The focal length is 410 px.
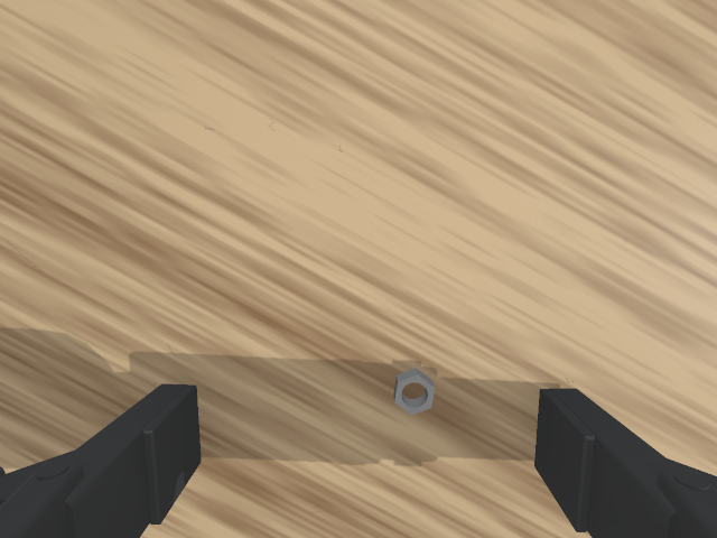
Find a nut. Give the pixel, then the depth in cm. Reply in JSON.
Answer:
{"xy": [418, 401], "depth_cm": 10.9}

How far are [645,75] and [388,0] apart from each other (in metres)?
0.065

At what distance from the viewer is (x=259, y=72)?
0.102 m

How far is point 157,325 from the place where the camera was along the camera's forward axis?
4.38 inches

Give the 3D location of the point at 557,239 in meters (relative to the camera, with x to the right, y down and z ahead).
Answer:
(0.051, -0.008, 0.105)

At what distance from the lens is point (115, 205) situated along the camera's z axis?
107mm

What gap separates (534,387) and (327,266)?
64 mm

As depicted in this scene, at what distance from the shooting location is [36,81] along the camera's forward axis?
0.341ft

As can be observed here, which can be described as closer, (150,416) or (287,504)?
(150,416)

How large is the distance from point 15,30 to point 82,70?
1.9 cm

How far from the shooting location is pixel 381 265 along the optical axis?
4.22 inches

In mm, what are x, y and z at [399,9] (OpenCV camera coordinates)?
(10, -62, 99)

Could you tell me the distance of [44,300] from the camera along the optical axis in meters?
0.111

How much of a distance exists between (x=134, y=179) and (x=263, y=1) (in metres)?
0.055

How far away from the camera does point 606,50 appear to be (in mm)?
99

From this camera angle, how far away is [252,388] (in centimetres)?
11.3
